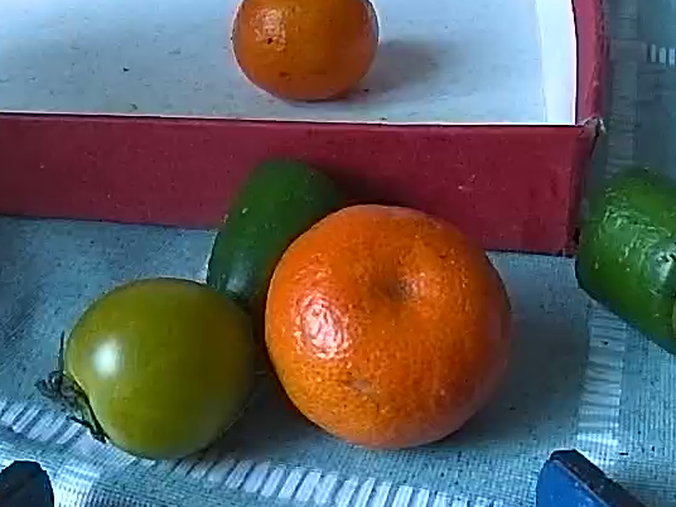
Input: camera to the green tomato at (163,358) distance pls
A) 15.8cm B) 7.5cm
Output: A
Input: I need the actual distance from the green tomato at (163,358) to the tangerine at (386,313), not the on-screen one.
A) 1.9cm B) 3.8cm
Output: B
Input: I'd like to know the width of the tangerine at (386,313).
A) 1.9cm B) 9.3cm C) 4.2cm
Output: C
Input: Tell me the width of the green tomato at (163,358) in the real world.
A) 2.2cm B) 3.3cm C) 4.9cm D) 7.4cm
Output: B
